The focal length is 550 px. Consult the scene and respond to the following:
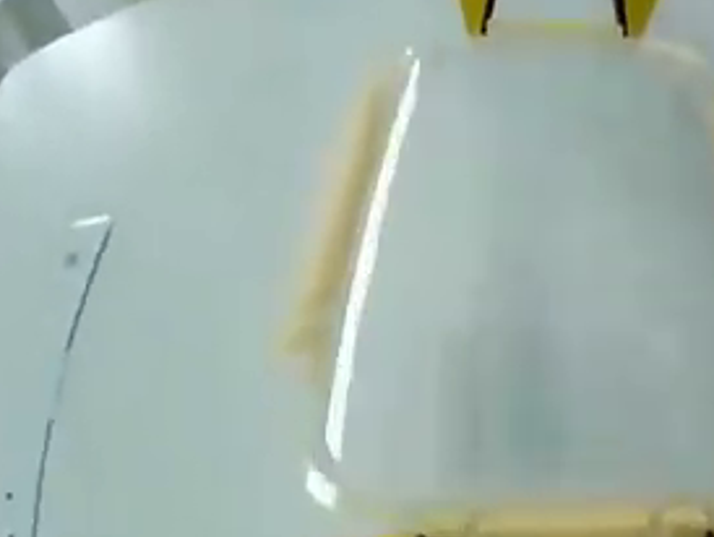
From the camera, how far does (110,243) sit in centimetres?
42.8

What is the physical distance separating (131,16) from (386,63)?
0.54 m

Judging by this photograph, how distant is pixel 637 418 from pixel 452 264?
96mm

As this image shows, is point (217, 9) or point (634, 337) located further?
point (217, 9)

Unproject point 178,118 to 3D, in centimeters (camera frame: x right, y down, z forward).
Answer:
(-17.8, -13.6, 49.3)

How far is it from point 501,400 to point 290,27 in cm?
45.5

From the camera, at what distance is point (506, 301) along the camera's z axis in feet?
0.68

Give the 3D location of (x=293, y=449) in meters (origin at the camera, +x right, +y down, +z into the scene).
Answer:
(-0.038, 0.091, 0.276)

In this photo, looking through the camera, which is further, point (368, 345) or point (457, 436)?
point (368, 345)

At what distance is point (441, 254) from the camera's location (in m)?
0.23

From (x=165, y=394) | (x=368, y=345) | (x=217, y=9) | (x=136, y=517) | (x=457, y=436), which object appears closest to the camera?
(x=457, y=436)

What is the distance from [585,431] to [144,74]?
0.60 metres

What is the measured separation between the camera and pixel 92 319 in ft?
1.28

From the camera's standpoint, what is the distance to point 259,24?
547 millimetres

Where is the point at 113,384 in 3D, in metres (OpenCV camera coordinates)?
(-0.173, 0.073, 0.347)

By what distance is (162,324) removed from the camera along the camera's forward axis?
1.169 ft

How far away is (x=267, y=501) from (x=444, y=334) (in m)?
0.14

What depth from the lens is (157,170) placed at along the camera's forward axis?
0.46 meters

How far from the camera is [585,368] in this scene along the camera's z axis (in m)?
0.18

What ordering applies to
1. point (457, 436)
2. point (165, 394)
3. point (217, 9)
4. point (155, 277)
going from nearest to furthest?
point (457, 436), point (165, 394), point (155, 277), point (217, 9)

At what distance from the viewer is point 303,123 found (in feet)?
1.37

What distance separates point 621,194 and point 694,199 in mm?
32

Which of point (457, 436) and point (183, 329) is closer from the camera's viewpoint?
point (457, 436)
